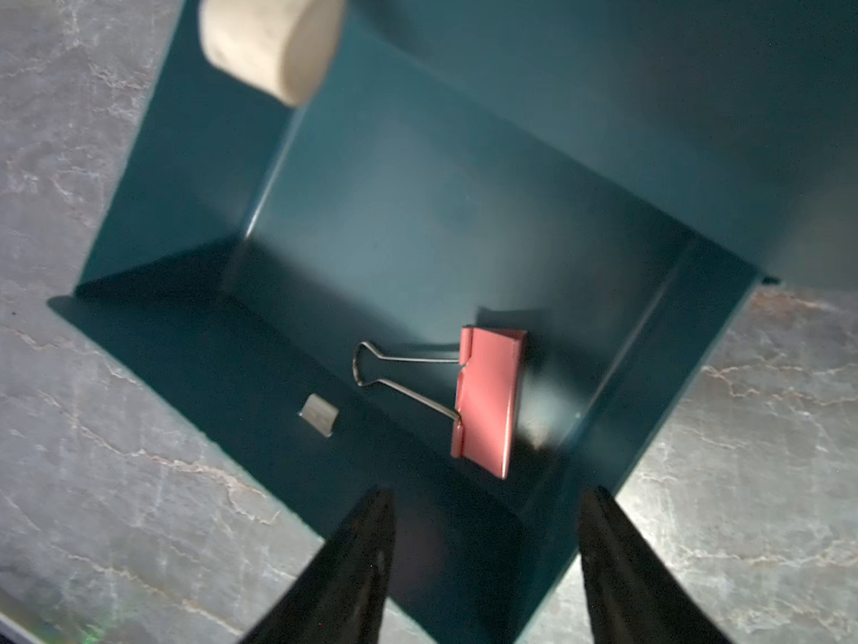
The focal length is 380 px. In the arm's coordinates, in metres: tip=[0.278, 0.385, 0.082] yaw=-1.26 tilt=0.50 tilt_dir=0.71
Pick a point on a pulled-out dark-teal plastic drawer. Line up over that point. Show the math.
Pulled-out dark-teal plastic drawer: at (380, 216)
Spot straight below the gripper: (511, 437)
Error right in the picture ≈ -0.063 m
Error up in the picture ≈ 0.083 m
Picture right, in the arm's axes = (cos(yaw), sin(yaw)) = (cos(-1.26), sin(-1.26)) = (0.306, -0.952)
Picture up, in the arm's axes = (-sin(yaw), cos(yaw)) = (0.952, 0.306)
Move = error right × picture right + error up × picture up = -0.063 × (0.306, -0.952) + 0.083 × (0.952, 0.306) = (0.060, 0.085) m
Goal = tip + move = (0.278, 0.385) + (0.060, 0.085) = (0.338, 0.470) m
Length of the move = √(0.060² + 0.085²) = 0.104 m
Lined up to begin with (within 0.02 m)? 0.104 ≥ 0.02, so no
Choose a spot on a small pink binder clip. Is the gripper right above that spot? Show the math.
Small pink binder clip: at (489, 357)
Spot straight below the gripper: (511, 437)
Error right in the picture ≈ -0.009 m
Error up in the picture ≈ 0.028 m
Picture right, in the arm's axes = (cos(yaw), sin(yaw)) = (cos(-1.26), sin(-1.26)) = (0.306, -0.952)
Picture up, in the arm's axes = (-sin(yaw), cos(yaw)) = (0.952, 0.306)
Move = error right × picture right + error up × picture up = -0.009 × (0.306, -0.952) + 0.028 × (0.952, 0.306) = (0.024, 0.017) m
Goal = tip + move = (0.278, 0.385) + (0.024, 0.017) = (0.302, 0.402) m
Length of the move = √(0.024² + 0.017²) = 0.029 m
Lined up (within 0.02 m)? 0.029 ≥ 0.02, so no
